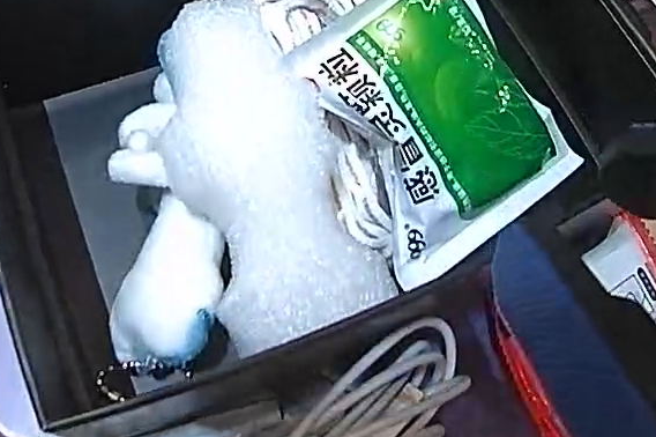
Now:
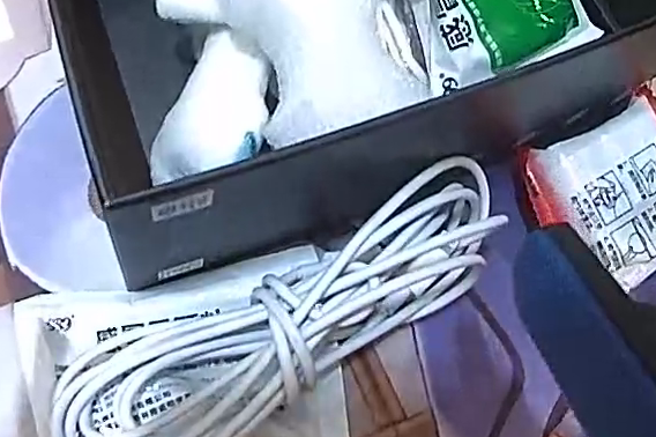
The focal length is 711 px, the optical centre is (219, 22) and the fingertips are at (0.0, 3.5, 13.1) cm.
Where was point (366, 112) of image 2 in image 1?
[318, 300]
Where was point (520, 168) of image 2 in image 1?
[492, 309]
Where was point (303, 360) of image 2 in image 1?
out of view
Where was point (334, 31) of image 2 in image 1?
[284, 209]
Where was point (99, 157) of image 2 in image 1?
[35, 372]
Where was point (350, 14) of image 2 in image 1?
[303, 181]
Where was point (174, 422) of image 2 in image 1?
out of view
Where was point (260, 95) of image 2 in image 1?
[214, 264]
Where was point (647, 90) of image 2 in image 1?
[630, 215]
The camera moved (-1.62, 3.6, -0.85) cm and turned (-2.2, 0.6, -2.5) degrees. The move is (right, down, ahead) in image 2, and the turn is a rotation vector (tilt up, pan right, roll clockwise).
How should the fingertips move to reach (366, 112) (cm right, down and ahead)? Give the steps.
In image 1: (318, 300)
Lens distortion: too large to triangulate
Depth by eye ≈ 16.4 cm
Right of the camera = (x - centre x) × depth / focal length = (366 - 219) × 16.4 / 711 = 3.4 cm
Down from the camera = (y - centre y) × depth / focal length = (112 - 22) × 16.4 / 711 = 2.1 cm
Offset = (right, down, depth) - fingertips = (3.4, 2.1, 16.4) - (0.0, 3.5, 13.1) = (3.4, -1.4, 3.3) cm
Between the fingers? no
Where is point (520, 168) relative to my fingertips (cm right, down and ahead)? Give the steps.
In image 1: (492, 309)
Lens distortion: too large to triangulate
Depth by eye ≈ 19.7 cm
Right of the camera ≈ 9.0 cm
Down from the camera ≈ 4.4 cm
Offset = (right, down, depth) - fingertips = (9.0, 4.4, 19.7) - (0.0, 3.5, 13.1) = (9.0, 0.9, 6.6) cm
Between the fingers? no
